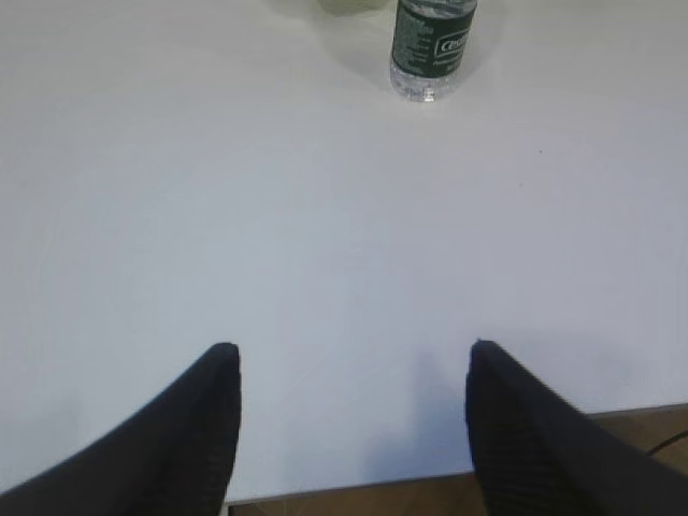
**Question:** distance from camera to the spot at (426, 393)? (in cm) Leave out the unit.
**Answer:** 32.9

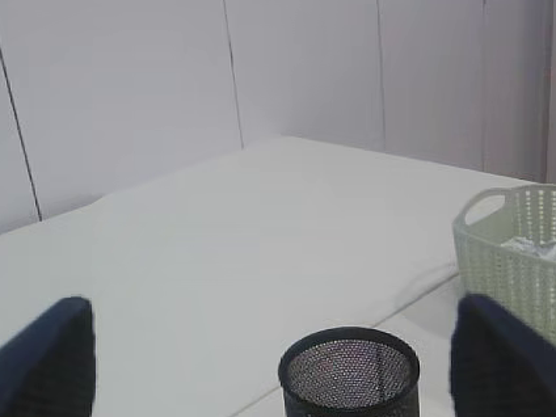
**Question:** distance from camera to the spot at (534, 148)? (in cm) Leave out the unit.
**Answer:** 209.7

